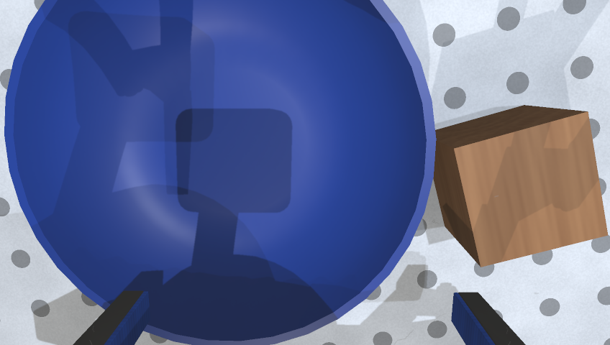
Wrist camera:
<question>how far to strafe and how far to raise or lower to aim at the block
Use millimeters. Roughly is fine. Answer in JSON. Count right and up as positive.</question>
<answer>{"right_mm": 65, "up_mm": 40}</answer>
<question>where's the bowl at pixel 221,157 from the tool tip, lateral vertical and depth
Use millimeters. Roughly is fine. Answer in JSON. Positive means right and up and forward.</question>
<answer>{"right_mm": -31, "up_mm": 41, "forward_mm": 38}</answer>
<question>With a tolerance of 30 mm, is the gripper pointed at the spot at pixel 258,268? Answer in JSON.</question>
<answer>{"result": true}</answer>
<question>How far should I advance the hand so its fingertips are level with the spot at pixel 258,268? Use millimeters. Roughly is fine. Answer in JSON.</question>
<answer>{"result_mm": 31}</answer>
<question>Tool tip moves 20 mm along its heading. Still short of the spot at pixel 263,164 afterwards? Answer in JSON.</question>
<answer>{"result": true}</answer>
